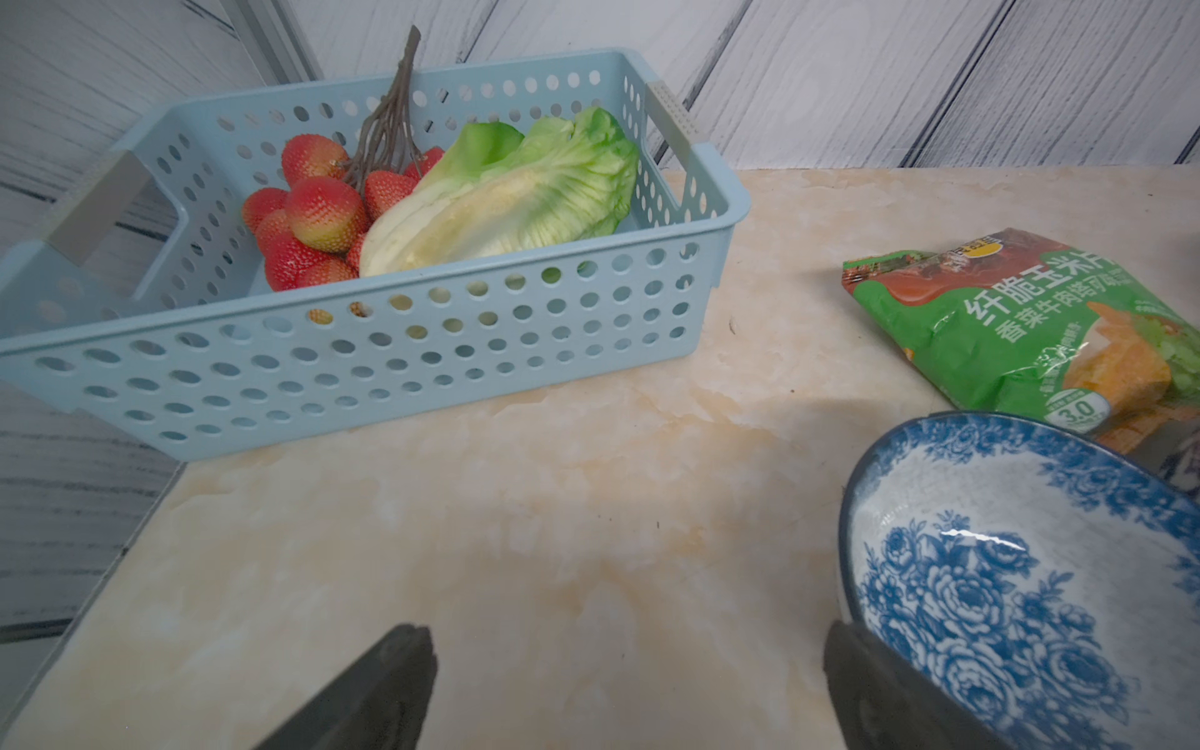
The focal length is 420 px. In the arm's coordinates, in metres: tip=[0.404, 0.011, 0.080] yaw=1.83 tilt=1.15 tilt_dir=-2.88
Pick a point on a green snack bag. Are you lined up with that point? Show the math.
Green snack bag: pixel (1022, 321)
Where the gripper would land if lowered straight down: (612, 671)
Error right in the picture: about 0.184 m
Error up in the picture: about 0.120 m
Picture right, in the arm's axes = (cos(yaw), sin(yaw)) = (cos(1.83), sin(1.83)) = (-0.256, 0.967)
Picture up, in the arm's axes = (-sin(yaw), cos(yaw)) = (-0.967, -0.256)
Move = error right * picture right + error up * picture up = 0.184 * (-0.256, 0.967) + 0.120 * (-0.967, -0.256) = (-0.163, 0.147) m
New position = tip + move = (0.404, 0.011) + (-0.163, 0.147) = (0.241, 0.158) m
Distance to move = sqrt((-0.163)^2 + 0.147^2) = 0.219 m
Lined up (within 0.02 m)? 0.219 >= 0.02, so no
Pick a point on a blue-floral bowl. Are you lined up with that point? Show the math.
Blue-floral bowl: pixel (1019, 569)
Where the gripper would land if lowered straight down: (612, 671)
Error right in the picture: about 0.151 m
Error up in the picture: about 0.028 m
Picture right, in the arm's axes = (cos(yaw), sin(yaw)) = (cos(1.83), sin(1.83)) = (-0.256, 0.967)
Picture up, in the arm's axes = (-sin(yaw), cos(yaw)) = (-0.967, -0.256)
Move = error right * picture right + error up * picture up = 0.151 * (-0.256, 0.967) + 0.028 * (-0.967, -0.256) = (-0.066, 0.139) m
New position = tip + move = (0.404, 0.011) + (-0.066, 0.139) = (0.338, 0.150) m
Distance to move = sqrt((-0.066)^2 + 0.139^2) = 0.154 m
Lined up (within 0.02 m)? 0.154 >= 0.02, so no
